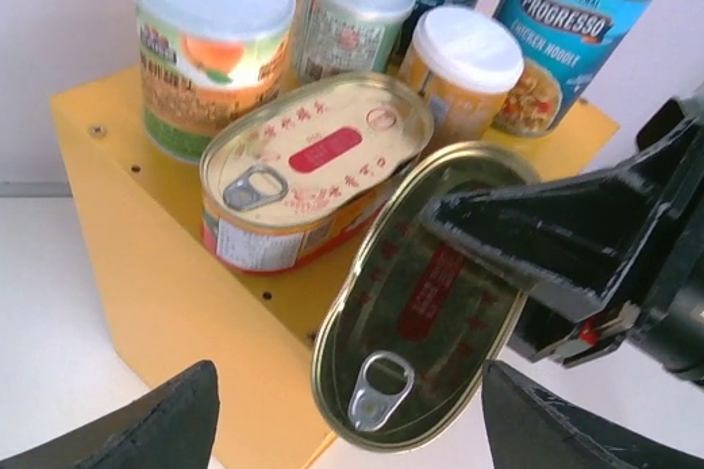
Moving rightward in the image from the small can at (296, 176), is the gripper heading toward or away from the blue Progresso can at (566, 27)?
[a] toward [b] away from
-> a
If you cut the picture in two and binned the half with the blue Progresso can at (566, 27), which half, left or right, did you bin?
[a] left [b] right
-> b
